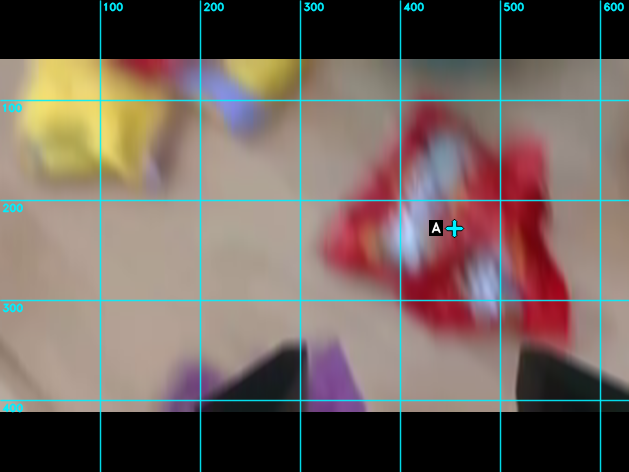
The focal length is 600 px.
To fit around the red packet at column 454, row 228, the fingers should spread seven centimetres.
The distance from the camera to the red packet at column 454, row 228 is twenty-two centimetres.
